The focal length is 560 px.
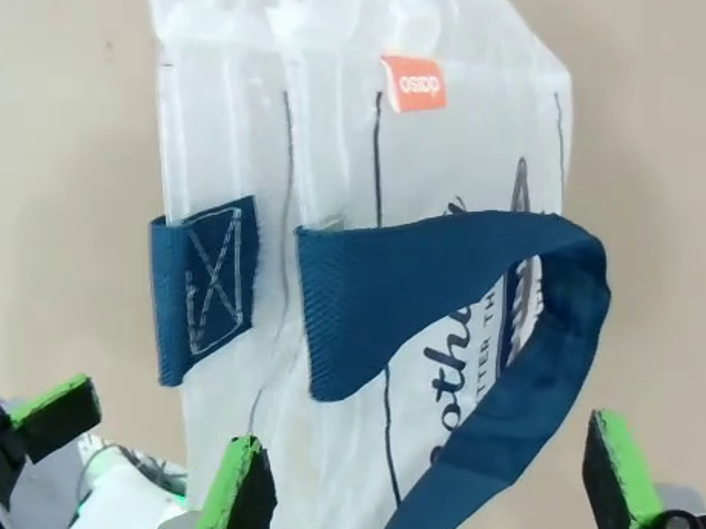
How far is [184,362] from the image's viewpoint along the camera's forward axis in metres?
0.13

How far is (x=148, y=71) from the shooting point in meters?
0.42

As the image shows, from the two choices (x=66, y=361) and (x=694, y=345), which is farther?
(x=66, y=361)

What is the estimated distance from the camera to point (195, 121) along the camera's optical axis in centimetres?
11.9

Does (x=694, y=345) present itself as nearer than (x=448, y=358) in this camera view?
No

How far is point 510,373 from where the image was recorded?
0.26 m

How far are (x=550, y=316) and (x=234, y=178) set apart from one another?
0.649ft

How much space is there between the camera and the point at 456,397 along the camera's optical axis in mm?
227

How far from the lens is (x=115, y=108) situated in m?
0.44

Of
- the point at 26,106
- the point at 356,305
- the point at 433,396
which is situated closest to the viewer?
the point at 356,305

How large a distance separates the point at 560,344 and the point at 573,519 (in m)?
0.28

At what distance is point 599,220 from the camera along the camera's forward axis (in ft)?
1.20

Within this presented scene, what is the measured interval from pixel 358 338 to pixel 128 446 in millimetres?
542

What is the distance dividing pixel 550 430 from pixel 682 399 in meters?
0.22

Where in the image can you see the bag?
(336,131)

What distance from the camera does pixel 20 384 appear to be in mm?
593

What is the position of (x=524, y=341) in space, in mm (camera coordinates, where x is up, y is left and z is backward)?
(-39, -89, -278)

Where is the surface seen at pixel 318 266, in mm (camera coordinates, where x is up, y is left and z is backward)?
(0, 7, -118)
